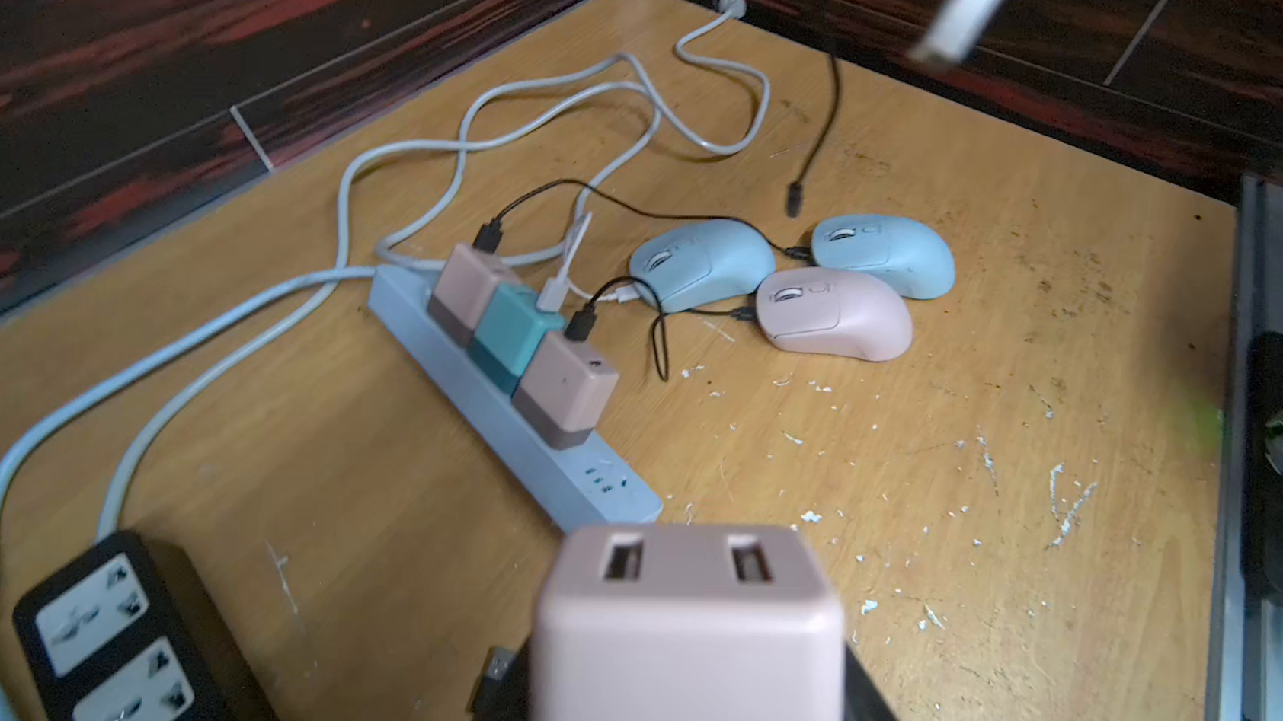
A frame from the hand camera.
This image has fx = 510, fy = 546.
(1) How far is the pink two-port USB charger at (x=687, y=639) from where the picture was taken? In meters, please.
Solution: About 0.061 m.
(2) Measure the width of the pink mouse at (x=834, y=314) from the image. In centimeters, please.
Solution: I'd estimate 5.4 cm.
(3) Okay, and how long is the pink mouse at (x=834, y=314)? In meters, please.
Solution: Around 0.105 m long.
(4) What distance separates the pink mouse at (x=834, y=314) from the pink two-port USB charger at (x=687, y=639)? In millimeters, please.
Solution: Close to 288 mm.
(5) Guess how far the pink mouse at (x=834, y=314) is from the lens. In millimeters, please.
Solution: It's 327 mm away.
